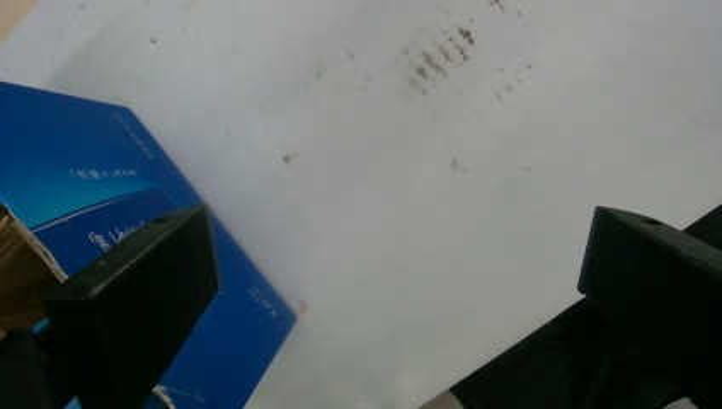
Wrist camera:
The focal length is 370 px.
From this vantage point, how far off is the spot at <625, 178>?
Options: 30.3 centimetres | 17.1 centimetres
30.3 centimetres
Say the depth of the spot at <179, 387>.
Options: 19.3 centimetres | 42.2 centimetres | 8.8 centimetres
19.3 centimetres
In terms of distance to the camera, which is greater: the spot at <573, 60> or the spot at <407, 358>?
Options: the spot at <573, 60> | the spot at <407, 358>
the spot at <407, 358>
